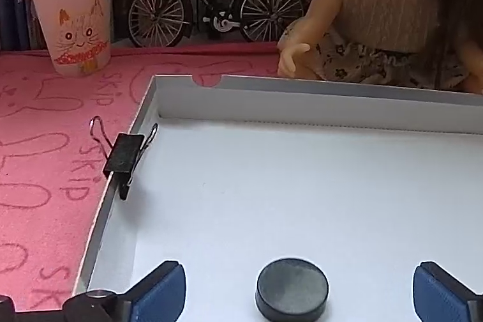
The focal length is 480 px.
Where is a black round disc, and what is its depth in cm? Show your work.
Position in the image: (291, 299)
Edge pixels: (255, 293), (328, 293)
Span in the image = 328 − 255 = 73 px
Physical span ≈ 3.4 cm
Depth = focal length × physical span / span in the image = 480 × 3.4 / 73 = 22.4 cm
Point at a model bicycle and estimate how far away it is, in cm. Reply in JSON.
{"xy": [215, 4], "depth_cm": 43.8}
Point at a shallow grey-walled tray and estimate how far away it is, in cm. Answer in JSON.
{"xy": [343, 112], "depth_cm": 34.4}
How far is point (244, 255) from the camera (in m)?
0.245
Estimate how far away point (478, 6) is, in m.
0.352
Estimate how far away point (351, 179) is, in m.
0.304
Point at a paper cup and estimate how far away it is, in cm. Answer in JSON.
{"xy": [72, 13], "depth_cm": 33.9}
